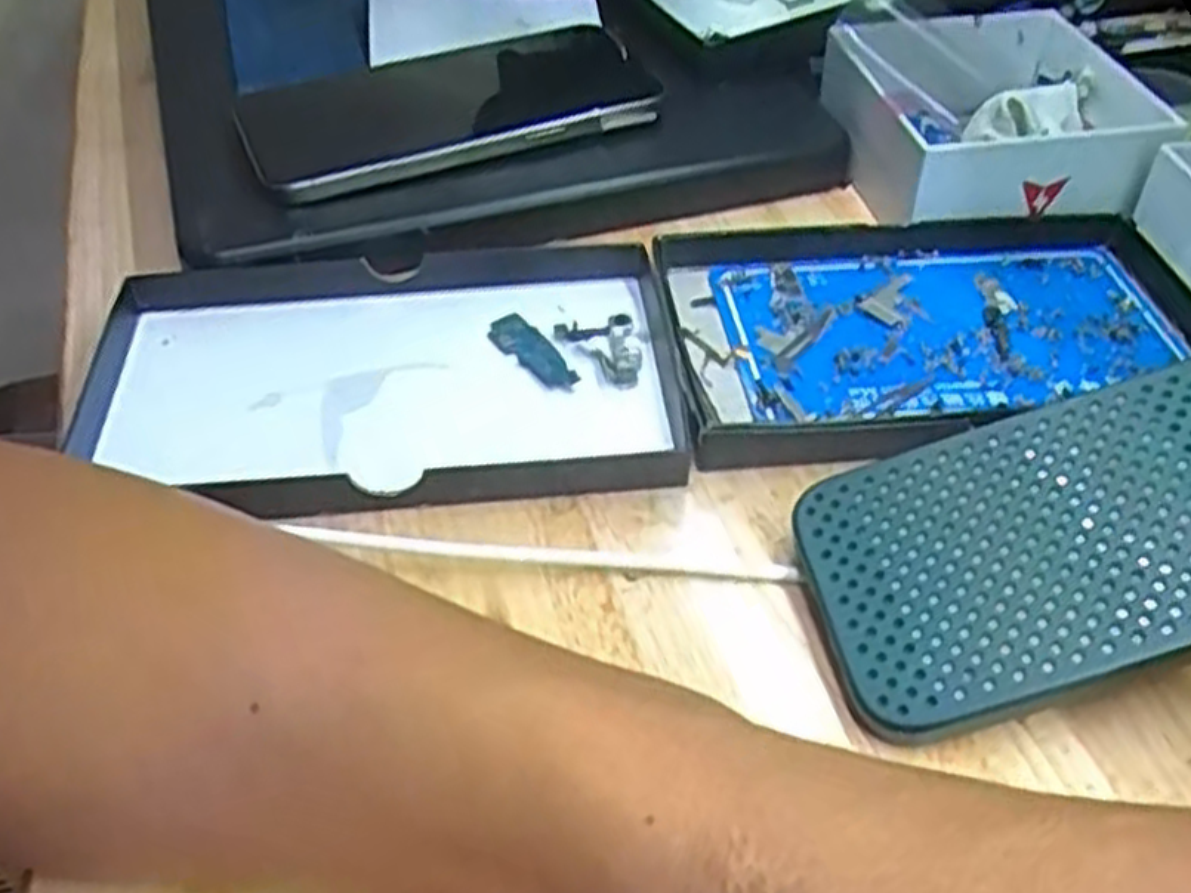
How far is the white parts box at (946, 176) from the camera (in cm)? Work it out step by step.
Opposite edges: (840, 126), (1178, 113)
Actual size ≈ 13.0 cm
Size in the image = √((1178 - 840)² + (126 - 113)²) = 338 px
Focal length ≈ 1100 px
Distance = focal length × actual size / size in the image = 1100 × 13.0 / 338 = 42.3 cm
